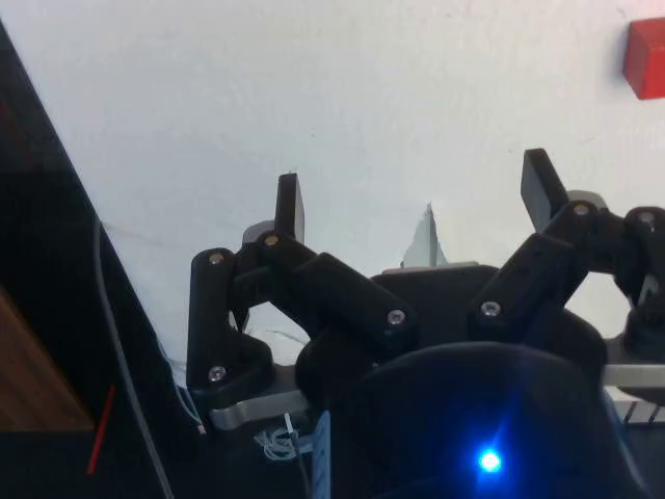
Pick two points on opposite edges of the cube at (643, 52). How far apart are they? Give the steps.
Actual span ≈ 6.6 cm
Opposite edges: (643, 20), (643, 99)
Apparent span = 99 - 20 = 79 px
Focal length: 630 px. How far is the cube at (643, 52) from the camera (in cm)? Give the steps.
Distance from the camera = focal length * actual span / apparent span = 630 * 6.6 / 79 = 52.6 cm
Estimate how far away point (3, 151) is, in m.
1.378
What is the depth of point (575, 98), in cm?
59.9
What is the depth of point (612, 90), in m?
0.593
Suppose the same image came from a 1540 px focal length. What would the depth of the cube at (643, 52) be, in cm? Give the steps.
Distance from the camera = focal length * actual span / apparent span = 1540 * 6.6 / 79 = 128.7 cm
